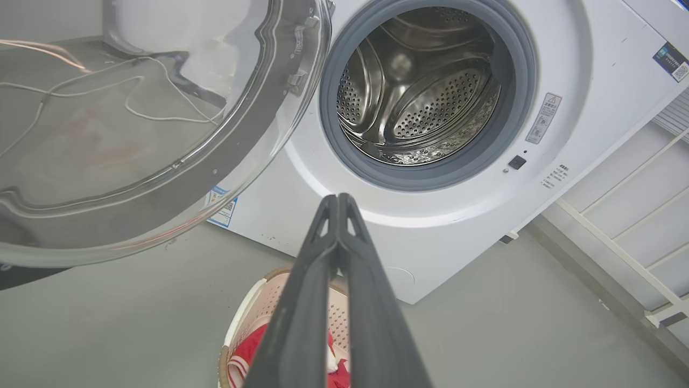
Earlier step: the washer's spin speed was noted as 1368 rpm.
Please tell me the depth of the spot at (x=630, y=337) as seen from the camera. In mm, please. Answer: 1171 mm.
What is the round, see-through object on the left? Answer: It is the open door of a washing machine.
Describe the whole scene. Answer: A white front-loading washing machine stands on a grey floor with its clear door open and its metal drum visible. A dark gripper reaches in from the bottom, over a light basket holding red and white fabric. A white rack is at the right.
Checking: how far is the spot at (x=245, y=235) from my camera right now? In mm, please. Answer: Somewhere near 635 mm.
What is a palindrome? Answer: A palindrome is a word or phrase that reads the same forwards and backwards.
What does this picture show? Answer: A gripper points toward an open, front-loading washing machine, with a basket of red and white fabric on the floor below.
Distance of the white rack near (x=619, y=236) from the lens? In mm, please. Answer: Depth: 1266 mm.
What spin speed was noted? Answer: 1368 rpm
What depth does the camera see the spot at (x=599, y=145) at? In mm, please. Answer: Somewhere near 418 mm.
